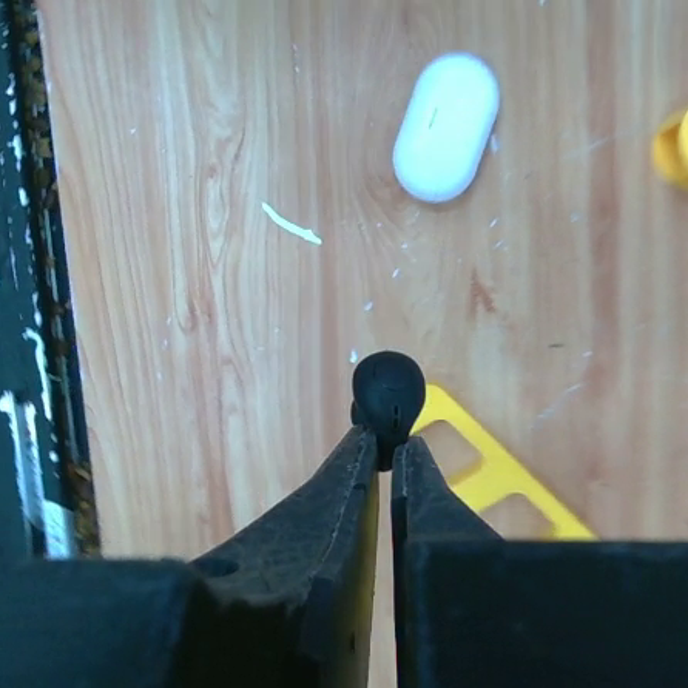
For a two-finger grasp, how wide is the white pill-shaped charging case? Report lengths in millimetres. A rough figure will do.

39 millimetres

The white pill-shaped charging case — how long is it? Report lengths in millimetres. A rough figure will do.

68 millimetres

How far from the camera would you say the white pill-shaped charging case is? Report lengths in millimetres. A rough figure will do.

296 millimetres

